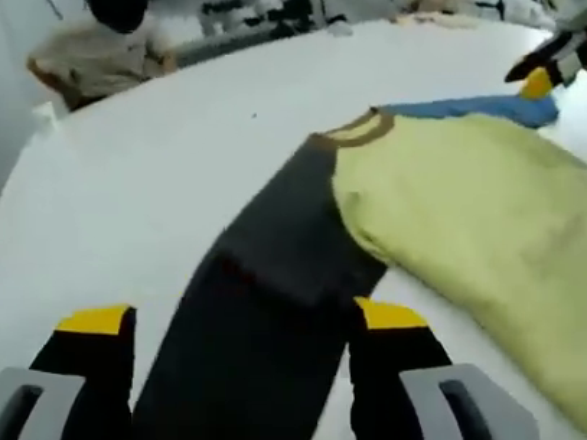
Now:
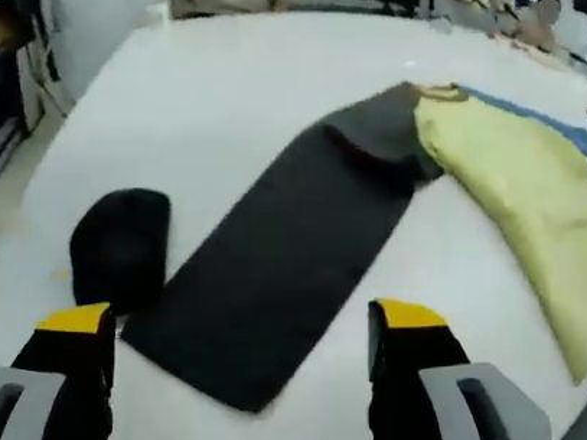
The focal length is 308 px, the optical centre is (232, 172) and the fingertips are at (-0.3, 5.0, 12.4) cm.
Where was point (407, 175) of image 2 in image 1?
[337, 300]
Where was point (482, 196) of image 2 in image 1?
[441, 284]
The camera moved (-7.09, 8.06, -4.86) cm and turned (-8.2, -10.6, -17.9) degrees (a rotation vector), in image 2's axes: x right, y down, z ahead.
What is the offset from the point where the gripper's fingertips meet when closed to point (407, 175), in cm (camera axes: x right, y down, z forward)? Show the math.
Same point in image 1: (337, 300)
Lens distortion: too large to triangulate
Depth: about 23.3 cm
Right of the camera: about 15.0 cm
Down from the camera: about 0.2 cm
From the fingertips = (right, down, depth) - fingertips = (15.0, 0.2, 23.3) - (-0.3, 5.0, 12.4) = (15.3, -4.8, 10.9) cm
Between the fingers? no
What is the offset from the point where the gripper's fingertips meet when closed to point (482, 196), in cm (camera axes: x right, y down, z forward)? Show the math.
Same point in image 1: (441, 284)
Lens distortion: too large to triangulate
Depth: about 20.4 cm
Right of the camera: about 22.0 cm
Down from the camera: about 2.1 cm
From the fingertips = (right, down, depth) - fingertips = (22.0, 2.1, 20.4) - (-0.3, 5.0, 12.4) = (22.3, -2.9, 8.0) cm
Between the fingers? no
